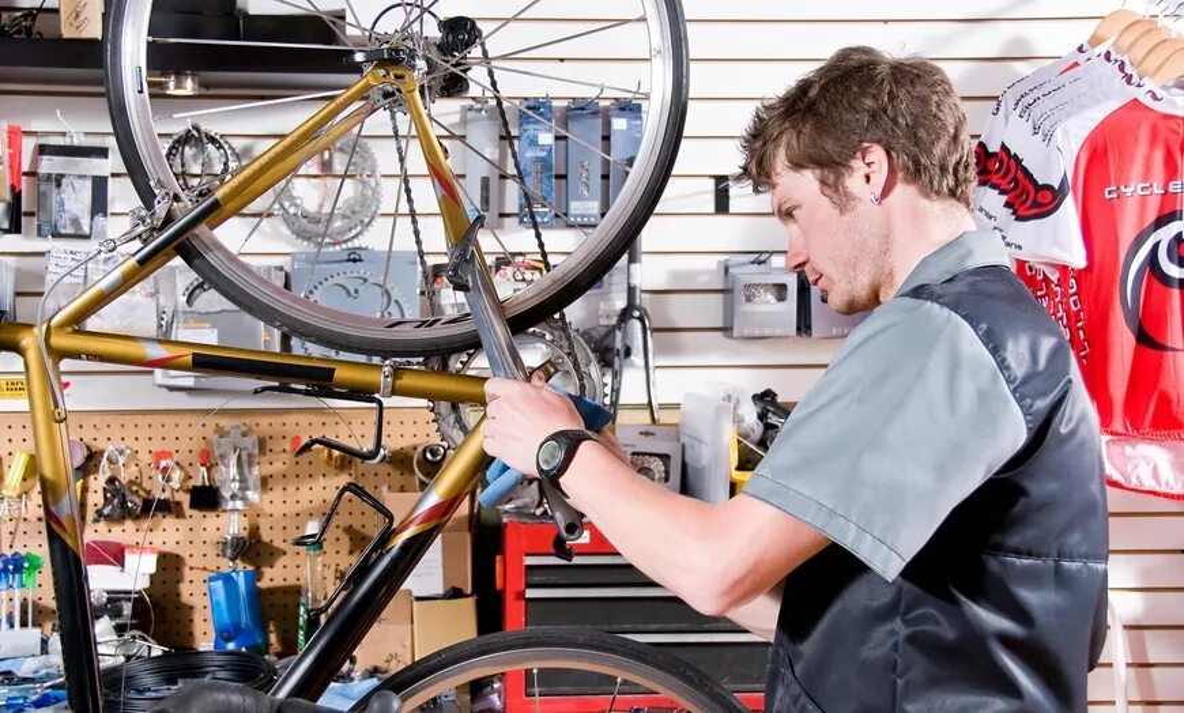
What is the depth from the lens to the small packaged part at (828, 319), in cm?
269.9
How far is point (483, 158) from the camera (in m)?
2.646
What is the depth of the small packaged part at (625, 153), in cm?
264.5
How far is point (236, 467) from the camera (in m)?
2.584
